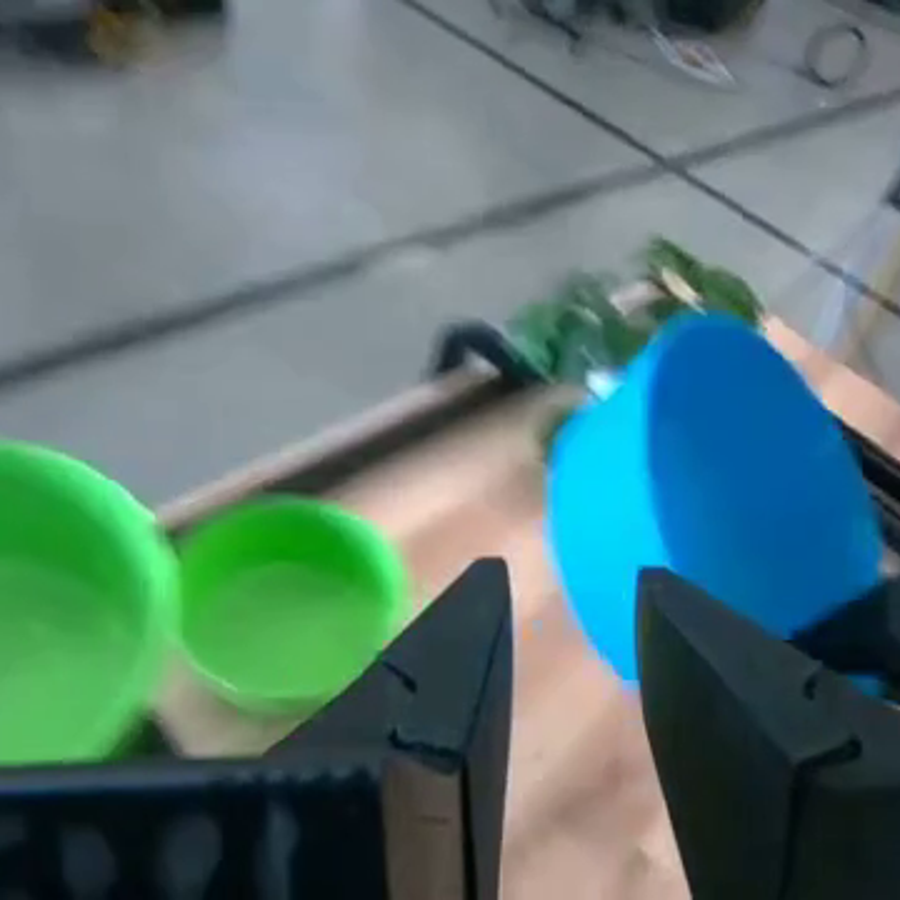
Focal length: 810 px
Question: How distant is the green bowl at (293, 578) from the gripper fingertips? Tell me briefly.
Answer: 38.0 centimeters from the fingertips.

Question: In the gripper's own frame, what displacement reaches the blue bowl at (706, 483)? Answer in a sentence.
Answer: The gripper should go 5.4 centimeters right, 4.5 centimeters down and 15.3 centimeters forward.

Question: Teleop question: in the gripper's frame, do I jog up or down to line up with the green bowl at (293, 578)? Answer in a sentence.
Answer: Go down.

